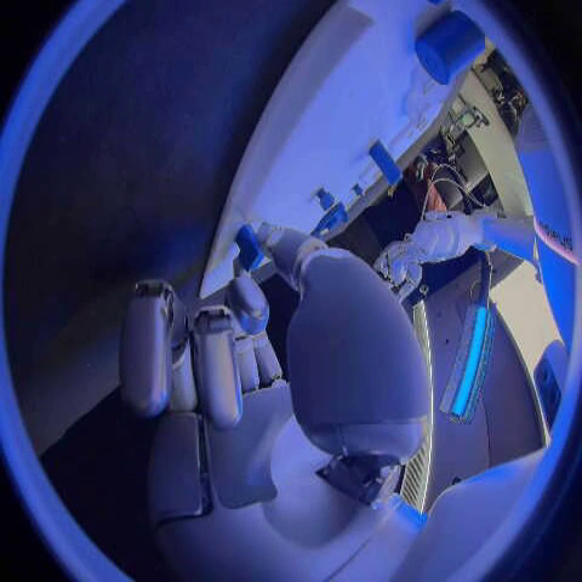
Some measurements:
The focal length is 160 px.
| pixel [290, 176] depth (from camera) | 9.1cm |
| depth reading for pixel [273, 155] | 7.2cm |
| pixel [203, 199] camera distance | 8.6cm |
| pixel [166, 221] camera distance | 7.7cm |
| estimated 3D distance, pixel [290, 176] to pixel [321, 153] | 2.6cm |
